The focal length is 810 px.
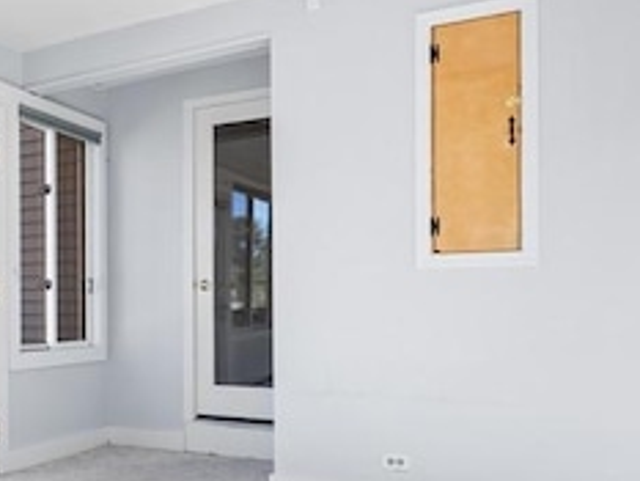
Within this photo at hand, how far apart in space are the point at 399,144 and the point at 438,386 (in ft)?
3.83

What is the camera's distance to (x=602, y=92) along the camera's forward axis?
3.92 meters

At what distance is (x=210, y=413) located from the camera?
18.1ft

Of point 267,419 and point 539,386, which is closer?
point 539,386

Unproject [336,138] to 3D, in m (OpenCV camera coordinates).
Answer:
(0.04, -0.50, 4.30)

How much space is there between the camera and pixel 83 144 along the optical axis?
18.6ft

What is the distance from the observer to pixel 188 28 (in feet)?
15.4

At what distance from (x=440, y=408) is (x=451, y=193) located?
100cm

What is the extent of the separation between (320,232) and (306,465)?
120 centimetres

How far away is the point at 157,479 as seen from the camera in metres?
4.54

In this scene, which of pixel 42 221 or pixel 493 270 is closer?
pixel 493 270

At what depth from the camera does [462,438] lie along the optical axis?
13.1 ft

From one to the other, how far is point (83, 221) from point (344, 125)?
226 centimetres

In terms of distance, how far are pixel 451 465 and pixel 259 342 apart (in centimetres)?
200

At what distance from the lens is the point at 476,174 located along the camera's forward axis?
408 cm

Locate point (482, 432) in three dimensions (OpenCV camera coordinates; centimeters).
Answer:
(69, 89, 398)

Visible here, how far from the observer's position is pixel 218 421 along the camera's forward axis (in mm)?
5478

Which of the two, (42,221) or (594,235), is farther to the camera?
(42,221)

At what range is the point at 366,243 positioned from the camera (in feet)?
13.8

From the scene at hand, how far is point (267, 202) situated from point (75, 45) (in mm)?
1757

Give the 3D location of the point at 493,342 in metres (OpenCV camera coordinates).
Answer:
(0.73, 0.47, 4.01)
